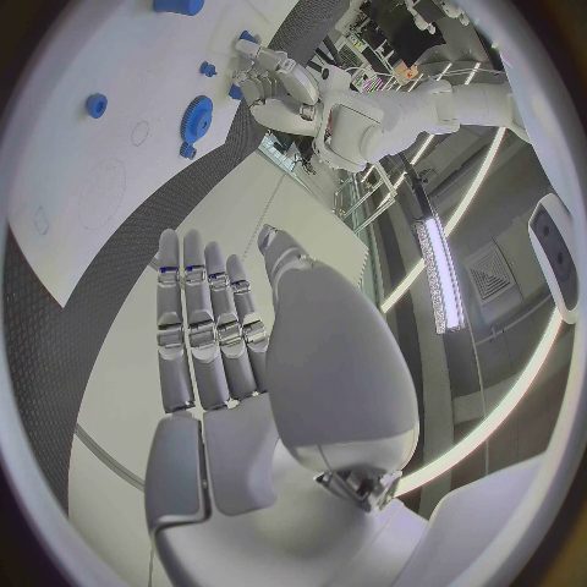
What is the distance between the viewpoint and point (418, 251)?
215.3 cm

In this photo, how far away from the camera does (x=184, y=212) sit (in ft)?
1.17

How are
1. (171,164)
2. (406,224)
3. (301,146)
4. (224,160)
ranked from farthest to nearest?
1. (406,224)
2. (301,146)
3. (224,160)
4. (171,164)

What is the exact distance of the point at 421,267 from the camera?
4.662ft

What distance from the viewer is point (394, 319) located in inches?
91.40

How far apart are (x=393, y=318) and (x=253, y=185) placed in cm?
249.0

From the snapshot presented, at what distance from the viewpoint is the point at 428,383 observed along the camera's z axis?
1.61 metres

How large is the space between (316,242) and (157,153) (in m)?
1.31

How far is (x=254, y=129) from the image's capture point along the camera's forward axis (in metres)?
0.47

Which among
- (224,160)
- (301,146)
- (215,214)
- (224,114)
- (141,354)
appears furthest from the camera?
(301,146)

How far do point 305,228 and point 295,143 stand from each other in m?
1.08

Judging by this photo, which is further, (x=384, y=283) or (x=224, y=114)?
(x=384, y=283)

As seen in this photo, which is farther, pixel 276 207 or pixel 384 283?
pixel 384 283

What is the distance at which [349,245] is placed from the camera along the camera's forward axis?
140.4 centimetres

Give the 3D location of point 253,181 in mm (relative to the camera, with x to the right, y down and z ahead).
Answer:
(-274, -729, 1210)

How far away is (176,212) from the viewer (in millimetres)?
315

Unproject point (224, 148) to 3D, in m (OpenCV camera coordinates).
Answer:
(-0.167, -0.308, 0.356)

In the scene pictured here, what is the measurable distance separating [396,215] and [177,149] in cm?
355.5

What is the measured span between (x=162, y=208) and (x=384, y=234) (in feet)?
11.35

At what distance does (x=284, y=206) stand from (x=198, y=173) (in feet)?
3.62

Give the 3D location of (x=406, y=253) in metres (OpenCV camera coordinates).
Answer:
(2.029, -0.554, 2.378)

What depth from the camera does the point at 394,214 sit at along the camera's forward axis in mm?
2745
